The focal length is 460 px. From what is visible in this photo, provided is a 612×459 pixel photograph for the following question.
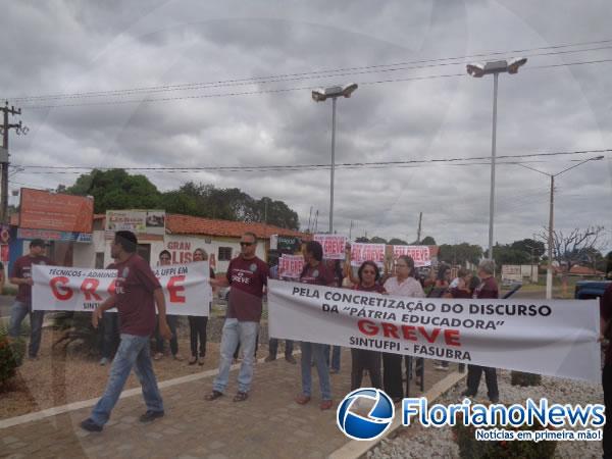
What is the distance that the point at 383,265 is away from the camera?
11.5m

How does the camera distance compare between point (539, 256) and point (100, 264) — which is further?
point (539, 256)

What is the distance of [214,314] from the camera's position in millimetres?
14219

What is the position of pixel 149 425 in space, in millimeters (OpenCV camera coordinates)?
(-1428, 1791, 4172)

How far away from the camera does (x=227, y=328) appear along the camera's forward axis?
5078mm

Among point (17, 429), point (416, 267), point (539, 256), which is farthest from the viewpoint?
point (539, 256)

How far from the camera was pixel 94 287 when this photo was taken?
6777mm

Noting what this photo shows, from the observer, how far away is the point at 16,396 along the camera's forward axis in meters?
4.98

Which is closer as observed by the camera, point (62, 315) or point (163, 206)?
point (62, 315)

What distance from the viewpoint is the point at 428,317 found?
459 cm

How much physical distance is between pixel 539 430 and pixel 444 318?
1.46m

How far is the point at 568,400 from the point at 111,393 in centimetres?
545

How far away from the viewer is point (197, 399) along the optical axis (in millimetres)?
4977

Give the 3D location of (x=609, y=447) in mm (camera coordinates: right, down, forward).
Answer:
(2202, 1580, 3318)

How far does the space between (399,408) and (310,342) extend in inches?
48.0

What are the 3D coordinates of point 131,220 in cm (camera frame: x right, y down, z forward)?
(-977, -48, 2553)

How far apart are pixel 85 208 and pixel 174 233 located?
20.0ft

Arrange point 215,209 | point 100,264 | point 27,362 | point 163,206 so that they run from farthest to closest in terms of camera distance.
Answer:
1. point 215,209
2. point 163,206
3. point 100,264
4. point 27,362

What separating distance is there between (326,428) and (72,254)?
92.0ft

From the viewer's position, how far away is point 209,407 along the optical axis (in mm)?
4727

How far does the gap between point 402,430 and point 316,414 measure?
87cm

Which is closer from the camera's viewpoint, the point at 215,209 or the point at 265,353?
the point at 265,353

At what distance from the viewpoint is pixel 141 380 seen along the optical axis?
4.36m
